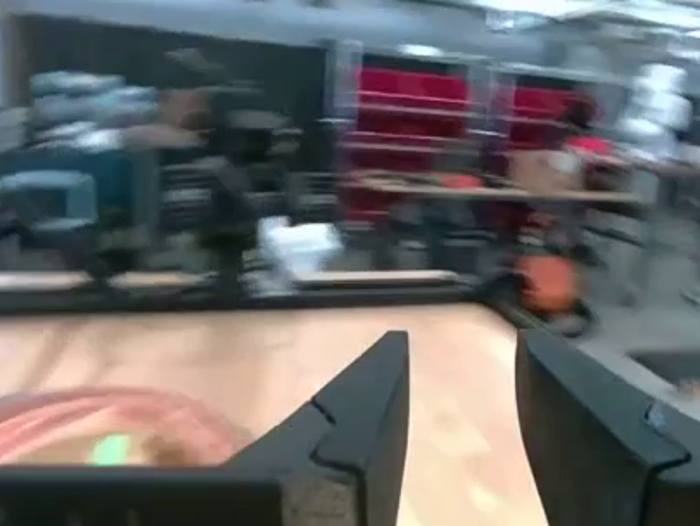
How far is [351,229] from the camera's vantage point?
13.247 feet

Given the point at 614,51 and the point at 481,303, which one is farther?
the point at 614,51

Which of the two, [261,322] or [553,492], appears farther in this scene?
[261,322]

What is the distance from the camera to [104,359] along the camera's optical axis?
1.961ft

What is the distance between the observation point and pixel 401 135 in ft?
14.16

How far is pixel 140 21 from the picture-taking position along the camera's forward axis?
158.41 inches

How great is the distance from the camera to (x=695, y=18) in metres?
4.40

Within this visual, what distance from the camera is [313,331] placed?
2.277 ft

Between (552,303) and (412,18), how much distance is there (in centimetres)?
255.0

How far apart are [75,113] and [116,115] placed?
169 mm

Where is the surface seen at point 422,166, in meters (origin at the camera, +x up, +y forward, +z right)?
(0.731, 4.238, 0.560)

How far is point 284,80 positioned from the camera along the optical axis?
4.20m

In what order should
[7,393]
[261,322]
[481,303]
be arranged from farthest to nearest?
[481,303] → [261,322] → [7,393]

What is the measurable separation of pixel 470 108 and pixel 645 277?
5.968ft

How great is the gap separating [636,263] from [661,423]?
4239 millimetres

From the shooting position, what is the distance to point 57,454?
0.37 metres

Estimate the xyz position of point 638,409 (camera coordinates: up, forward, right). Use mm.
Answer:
(-19, 69, 37)

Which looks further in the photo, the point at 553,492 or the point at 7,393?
the point at 7,393

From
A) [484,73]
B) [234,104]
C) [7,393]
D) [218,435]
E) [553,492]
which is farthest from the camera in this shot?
[484,73]

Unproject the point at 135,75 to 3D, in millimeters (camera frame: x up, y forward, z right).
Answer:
(1261, 3894, -1427)

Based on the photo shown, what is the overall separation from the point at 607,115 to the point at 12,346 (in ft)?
15.36

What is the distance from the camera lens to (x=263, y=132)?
589mm

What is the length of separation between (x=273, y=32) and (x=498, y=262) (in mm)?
2435
